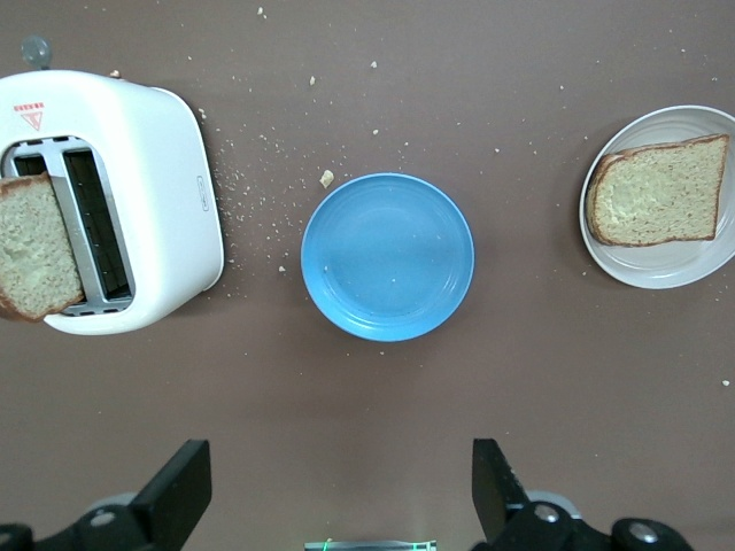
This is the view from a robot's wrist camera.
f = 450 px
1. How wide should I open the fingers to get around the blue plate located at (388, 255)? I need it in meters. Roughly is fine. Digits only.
0.20
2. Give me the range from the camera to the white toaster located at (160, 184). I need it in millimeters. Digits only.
391
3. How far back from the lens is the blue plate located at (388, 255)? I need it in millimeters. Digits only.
528
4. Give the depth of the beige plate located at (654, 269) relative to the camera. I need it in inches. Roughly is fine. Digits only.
20
